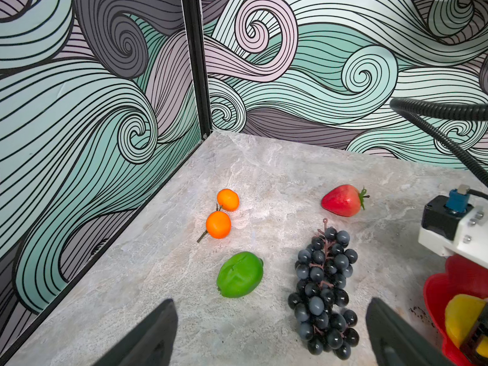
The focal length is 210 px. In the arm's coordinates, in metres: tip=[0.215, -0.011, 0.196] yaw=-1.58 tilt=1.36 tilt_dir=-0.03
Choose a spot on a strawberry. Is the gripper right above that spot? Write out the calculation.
Strawberry: at (343, 200)
Where the gripper would land: below the picture
Offset right in the picture ~ 0.150 m
Offset up in the picture ~ 0.250 m
Picture right, in the arm's axes = (cos(yaw), sin(yaw)) = (cos(-1.58), sin(-1.58)) = (-0.009, -1.000)
Picture up, in the arm's axes = (-sin(yaw), cos(yaw)) = (1.000, -0.009)
Move = offset right * picture right + offset up * picture up = 0.150 * (-0.009, -1.000) + 0.250 * (1.000, -0.009) = (0.249, -0.152) m
New position = tip + move = (0.215, -0.011) + (0.249, -0.152) = (0.464, -0.163) m
Distance to move = sqrt(0.249**2 + (-0.152)**2) = 0.292 m
Lined up (within 0.02 m)? 0.292 >= 0.02, so no
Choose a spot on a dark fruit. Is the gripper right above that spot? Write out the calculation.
Dark fruit: at (350, 315)
Where the gripper would land: below the picture
Offset right in the picture ~ 0.114 m
Offset up in the picture ~ 0.069 m
Picture right, in the arm's axes = (cos(yaw), sin(yaw)) = (cos(-1.58), sin(-1.58)) = (-0.009, -1.000)
Picture up, in the arm's axes = (-sin(yaw), cos(yaw)) = (1.000, -0.009)
Move = offset right * picture right + offset up * picture up = 0.114 * (-0.009, -1.000) + 0.069 * (1.000, -0.009) = (0.068, -0.115) m
New position = tip + move = (0.215, -0.011) + (0.068, -0.115) = (0.283, -0.126) m
Distance to move = sqrt(0.068**2 + (-0.115)**2) = 0.134 m
Lined up (within 0.02 m)? 0.134 >= 0.02, so no
